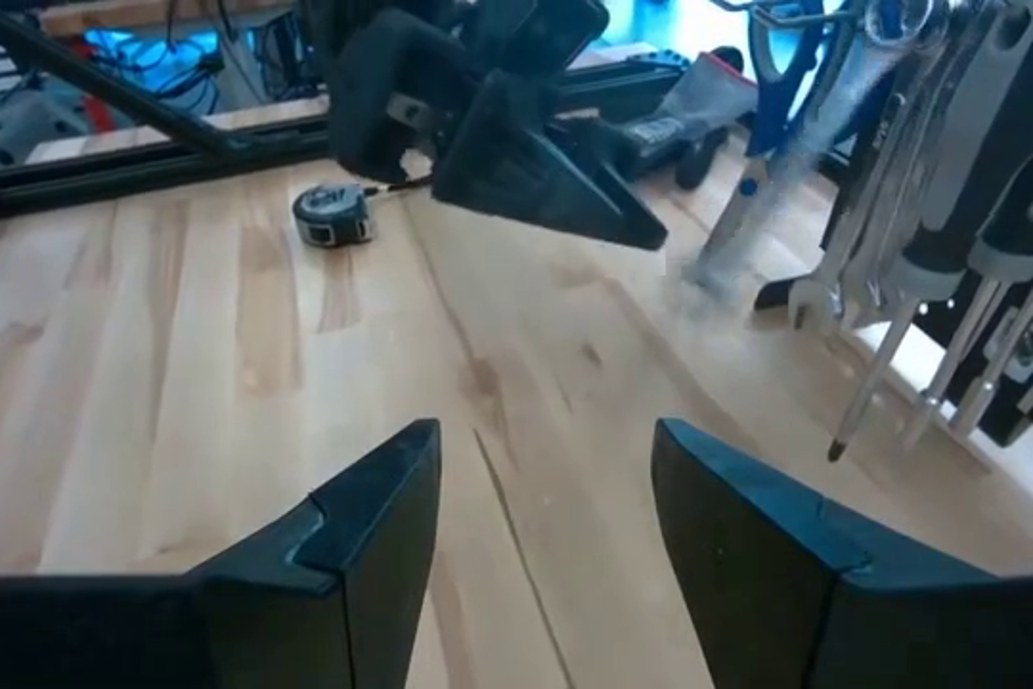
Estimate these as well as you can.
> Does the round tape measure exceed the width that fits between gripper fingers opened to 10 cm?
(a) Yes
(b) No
b
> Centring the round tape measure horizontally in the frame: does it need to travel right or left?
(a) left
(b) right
b
